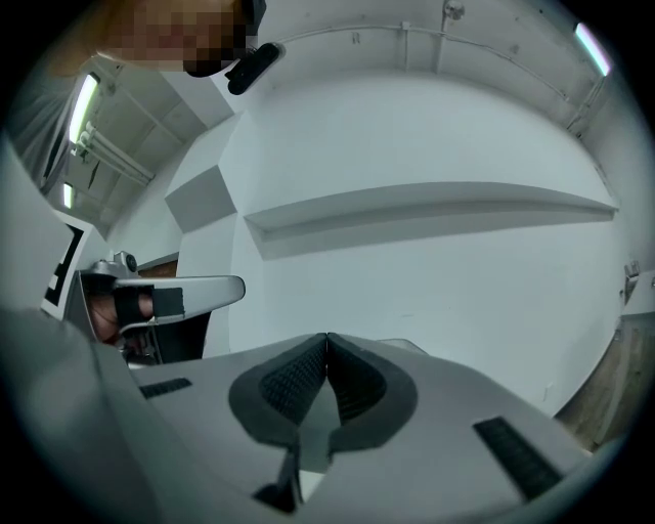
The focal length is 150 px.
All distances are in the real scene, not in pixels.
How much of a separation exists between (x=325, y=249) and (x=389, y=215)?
11.79 inches

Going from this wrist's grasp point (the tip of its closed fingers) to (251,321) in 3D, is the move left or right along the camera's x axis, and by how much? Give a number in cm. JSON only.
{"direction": "left", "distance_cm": 28.3}

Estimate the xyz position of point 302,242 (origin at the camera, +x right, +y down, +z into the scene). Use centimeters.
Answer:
(-10.7, -7.5, 65.1)

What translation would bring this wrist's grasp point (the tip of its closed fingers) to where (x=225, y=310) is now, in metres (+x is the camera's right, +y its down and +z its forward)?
(-0.324, 0.113, 0.329)

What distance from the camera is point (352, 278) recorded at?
1.868ft

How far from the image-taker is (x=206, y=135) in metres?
0.59

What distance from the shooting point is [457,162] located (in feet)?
1.45

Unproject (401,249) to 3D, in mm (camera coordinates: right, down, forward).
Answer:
(285, -40, 558)

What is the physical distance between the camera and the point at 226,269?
18.76 inches

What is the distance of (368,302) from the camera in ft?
1.75

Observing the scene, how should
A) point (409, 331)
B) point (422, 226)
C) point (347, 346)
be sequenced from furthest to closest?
1. point (422, 226)
2. point (409, 331)
3. point (347, 346)

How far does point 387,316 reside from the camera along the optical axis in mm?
507

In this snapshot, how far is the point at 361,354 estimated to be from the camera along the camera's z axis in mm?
75

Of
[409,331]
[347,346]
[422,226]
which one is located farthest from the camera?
[422,226]

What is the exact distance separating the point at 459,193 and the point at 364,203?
16.46 inches

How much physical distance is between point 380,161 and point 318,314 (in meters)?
0.62

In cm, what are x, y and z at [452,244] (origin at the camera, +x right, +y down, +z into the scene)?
(50.2, -6.2, 51.8)

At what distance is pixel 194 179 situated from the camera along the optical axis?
1.499 feet

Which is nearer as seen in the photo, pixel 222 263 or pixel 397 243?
pixel 222 263

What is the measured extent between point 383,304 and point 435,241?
32.8cm

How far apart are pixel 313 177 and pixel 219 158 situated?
36.9 cm

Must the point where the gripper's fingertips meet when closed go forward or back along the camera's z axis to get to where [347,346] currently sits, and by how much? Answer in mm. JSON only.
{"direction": "back", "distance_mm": 21}

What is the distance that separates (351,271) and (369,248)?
0.384ft

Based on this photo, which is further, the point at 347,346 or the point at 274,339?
the point at 274,339

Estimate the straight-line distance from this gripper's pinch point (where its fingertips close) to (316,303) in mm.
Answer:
480

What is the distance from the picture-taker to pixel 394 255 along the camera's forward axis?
1.830ft
